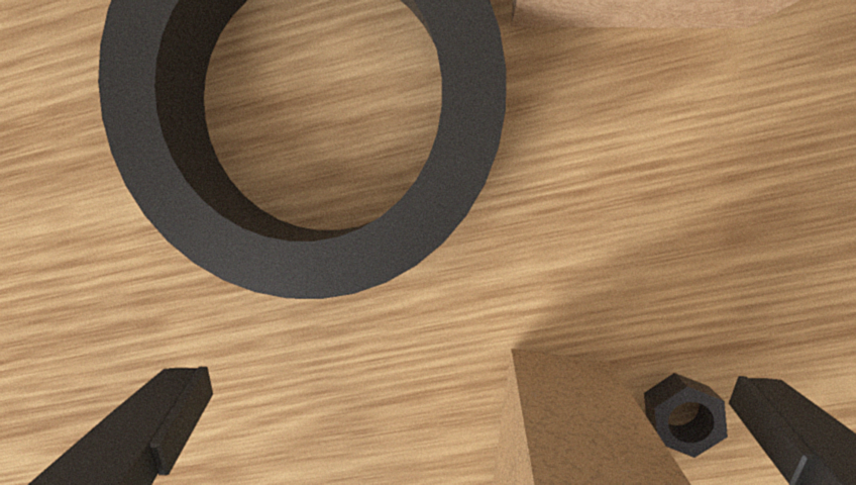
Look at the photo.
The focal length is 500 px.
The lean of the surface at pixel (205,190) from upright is 0°.
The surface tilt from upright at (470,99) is 90°.
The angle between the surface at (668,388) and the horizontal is 90°.
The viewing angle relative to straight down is 11°.
